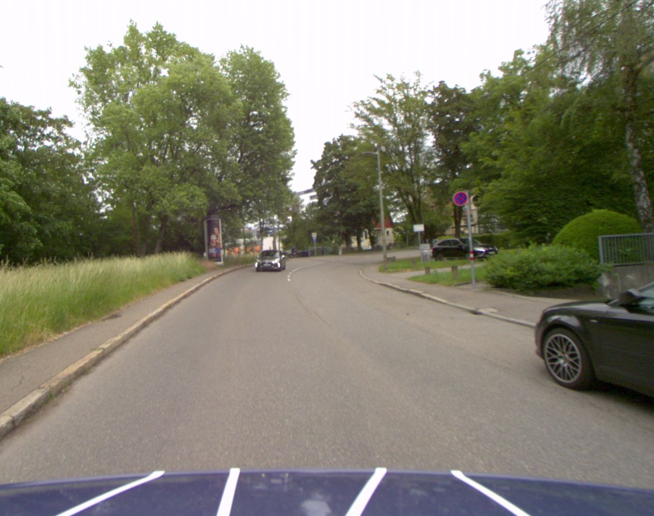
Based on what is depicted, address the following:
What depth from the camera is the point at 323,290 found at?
52.3ft

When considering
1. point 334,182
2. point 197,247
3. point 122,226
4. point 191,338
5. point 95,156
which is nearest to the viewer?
point 191,338

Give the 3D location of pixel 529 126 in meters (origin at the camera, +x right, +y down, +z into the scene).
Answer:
(7.07, -4.81, 17.69)

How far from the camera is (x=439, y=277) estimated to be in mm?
17195

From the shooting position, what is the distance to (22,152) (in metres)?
21.8

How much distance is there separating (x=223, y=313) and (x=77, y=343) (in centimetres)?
447

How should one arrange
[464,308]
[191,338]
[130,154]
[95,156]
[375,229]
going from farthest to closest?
[375,229], [95,156], [130,154], [464,308], [191,338]

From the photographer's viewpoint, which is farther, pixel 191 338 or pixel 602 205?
pixel 602 205

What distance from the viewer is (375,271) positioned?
27617mm

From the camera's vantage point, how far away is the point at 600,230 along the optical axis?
46.3ft

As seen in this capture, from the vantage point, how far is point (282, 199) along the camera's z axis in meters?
37.1

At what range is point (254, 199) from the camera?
3475 centimetres

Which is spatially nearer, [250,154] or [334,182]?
[250,154]

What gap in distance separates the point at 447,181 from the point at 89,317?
3369 centimetres

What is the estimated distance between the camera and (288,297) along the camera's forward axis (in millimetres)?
13891

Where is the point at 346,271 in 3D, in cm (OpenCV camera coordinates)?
(94, 86, 2852)

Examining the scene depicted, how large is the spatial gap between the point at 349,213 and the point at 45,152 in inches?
1692

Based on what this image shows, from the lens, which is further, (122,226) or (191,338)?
(122,226)

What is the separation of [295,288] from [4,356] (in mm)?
11660

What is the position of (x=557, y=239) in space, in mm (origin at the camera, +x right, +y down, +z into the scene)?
(6877, -577, 15311)

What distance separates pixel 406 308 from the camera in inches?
456

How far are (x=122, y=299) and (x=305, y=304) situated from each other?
5192 mm

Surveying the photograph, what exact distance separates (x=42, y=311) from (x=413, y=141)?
3499cm
